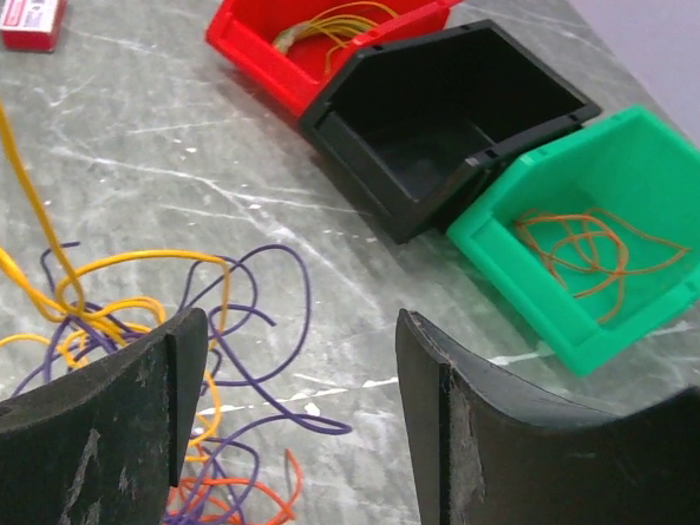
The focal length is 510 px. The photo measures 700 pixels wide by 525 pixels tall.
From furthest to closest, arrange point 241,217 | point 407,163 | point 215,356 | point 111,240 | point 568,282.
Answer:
point 407,163 > point 568,282 > point 241,217 > point 111,240 > point 215,356

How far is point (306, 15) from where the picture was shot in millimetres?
461

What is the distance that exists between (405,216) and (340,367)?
102 millimetres

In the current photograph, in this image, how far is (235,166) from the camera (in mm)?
365

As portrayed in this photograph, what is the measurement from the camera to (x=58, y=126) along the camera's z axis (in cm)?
34.6

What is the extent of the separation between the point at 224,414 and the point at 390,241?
0.163 m

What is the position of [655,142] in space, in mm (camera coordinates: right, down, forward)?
(222, -88, 383)

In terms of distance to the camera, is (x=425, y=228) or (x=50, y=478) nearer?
(x=50, y=478)

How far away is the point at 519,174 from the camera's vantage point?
0.321 meters

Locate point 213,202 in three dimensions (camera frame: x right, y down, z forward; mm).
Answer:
(-93, -41, 342)

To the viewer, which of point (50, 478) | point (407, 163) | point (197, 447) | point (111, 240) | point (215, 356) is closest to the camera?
point (50, 478)

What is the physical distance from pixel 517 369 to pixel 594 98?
0.350 meters

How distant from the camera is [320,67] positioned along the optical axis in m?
0.452

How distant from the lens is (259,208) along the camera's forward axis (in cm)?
34.8

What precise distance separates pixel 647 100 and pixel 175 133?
1.623ft

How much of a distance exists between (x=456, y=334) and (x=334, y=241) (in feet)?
0.328

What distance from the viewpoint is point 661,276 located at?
36.7cm

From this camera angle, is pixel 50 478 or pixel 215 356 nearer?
pixel 50 478

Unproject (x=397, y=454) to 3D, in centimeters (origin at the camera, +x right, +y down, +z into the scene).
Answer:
(2.5, 10.3, 27.6)

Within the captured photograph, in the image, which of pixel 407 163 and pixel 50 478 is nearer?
pixel 50 478

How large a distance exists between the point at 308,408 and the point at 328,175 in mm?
178

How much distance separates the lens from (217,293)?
304mm

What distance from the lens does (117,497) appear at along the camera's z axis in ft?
0.273
